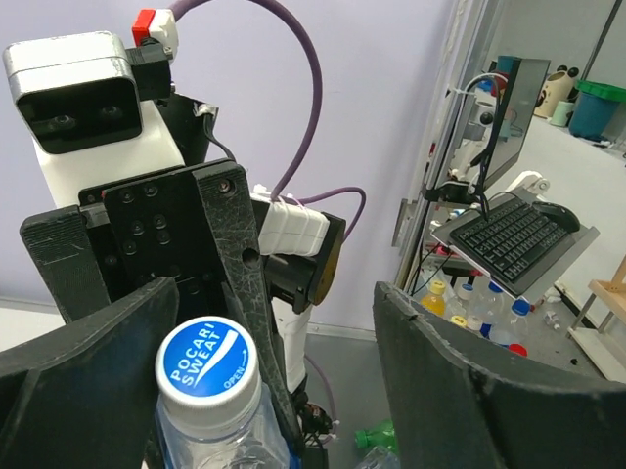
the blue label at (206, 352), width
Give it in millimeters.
24 millimeters
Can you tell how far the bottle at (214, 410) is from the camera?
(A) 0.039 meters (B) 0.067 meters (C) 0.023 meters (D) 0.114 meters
(D)
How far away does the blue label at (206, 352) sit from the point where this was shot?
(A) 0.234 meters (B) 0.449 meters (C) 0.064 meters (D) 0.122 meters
(D)
